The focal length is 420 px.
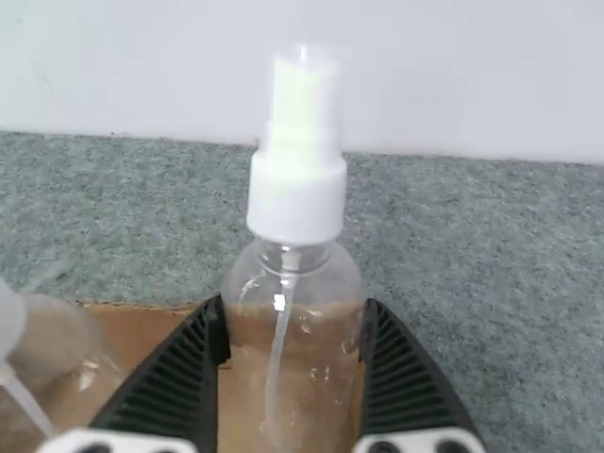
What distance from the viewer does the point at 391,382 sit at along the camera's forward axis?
3.62 inches

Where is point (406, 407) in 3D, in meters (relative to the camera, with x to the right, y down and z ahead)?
(0.019, 0.036, 0.085)

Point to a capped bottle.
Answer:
[295, 251]

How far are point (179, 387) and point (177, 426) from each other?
1.0cm

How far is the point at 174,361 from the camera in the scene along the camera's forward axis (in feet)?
0.329

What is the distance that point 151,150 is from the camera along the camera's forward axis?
0.411m

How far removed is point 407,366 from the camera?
9.7 cm

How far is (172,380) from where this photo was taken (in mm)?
95

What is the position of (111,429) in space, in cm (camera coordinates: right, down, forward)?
(-3.7, 3.8, 7.9)

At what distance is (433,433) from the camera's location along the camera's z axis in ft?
0.256

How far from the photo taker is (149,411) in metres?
0.085

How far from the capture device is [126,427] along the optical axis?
80mm
